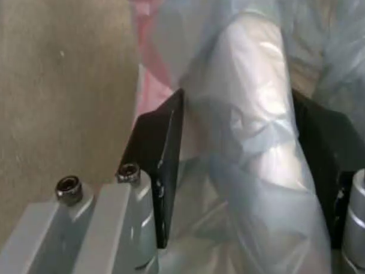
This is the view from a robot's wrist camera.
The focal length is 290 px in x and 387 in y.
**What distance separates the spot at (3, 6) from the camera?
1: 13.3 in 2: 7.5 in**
1

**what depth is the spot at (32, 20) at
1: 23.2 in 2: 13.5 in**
2

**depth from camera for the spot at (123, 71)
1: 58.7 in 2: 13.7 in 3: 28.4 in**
2

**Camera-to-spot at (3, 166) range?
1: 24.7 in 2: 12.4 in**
2

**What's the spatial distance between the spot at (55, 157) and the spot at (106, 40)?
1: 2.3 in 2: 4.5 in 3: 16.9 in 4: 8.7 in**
2

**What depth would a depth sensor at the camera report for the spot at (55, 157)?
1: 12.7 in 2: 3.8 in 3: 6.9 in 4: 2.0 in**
1

